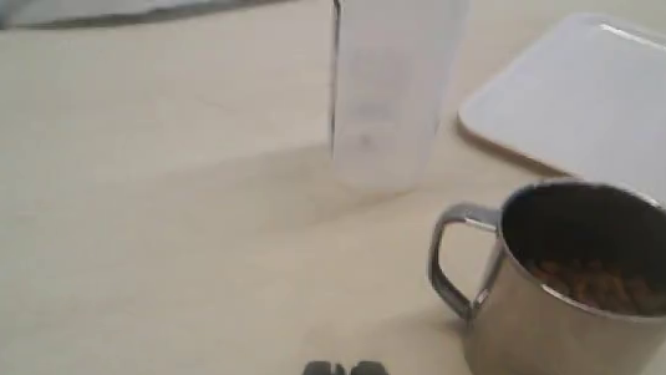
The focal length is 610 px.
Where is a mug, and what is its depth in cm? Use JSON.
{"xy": [558, 355], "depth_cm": 24.4}
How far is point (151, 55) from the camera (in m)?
0.485
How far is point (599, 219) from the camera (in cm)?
28.5
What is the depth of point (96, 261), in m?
0.323
